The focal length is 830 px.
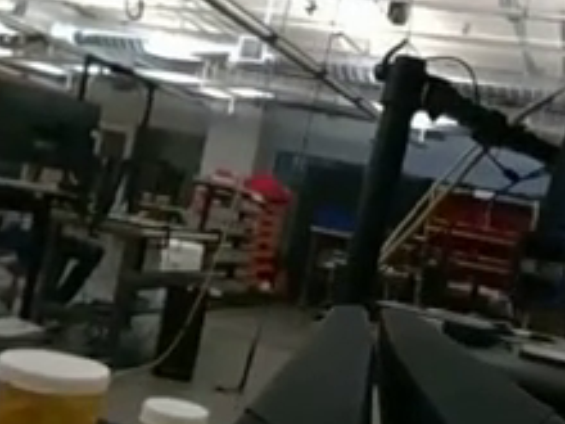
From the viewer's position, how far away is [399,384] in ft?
0.285

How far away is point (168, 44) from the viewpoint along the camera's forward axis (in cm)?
487.6

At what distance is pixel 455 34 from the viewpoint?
4716mm

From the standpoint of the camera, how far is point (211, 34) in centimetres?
485.3

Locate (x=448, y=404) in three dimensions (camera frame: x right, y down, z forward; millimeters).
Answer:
(15, 18, 77)

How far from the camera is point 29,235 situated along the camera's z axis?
12.620 ft

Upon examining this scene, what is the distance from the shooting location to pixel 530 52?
4.682m

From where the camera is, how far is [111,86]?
4.916 m

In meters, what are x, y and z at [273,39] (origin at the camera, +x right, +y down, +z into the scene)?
(-0.049, -1.002, 4.838)

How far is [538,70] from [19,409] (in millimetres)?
4713

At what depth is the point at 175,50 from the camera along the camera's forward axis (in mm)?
4881

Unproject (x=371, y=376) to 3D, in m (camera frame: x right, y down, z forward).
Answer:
(0.009, 0.017, 0.085)

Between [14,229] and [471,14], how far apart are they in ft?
8.950

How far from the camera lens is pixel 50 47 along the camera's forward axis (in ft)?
16.179

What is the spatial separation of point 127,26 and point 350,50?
4.305 ft
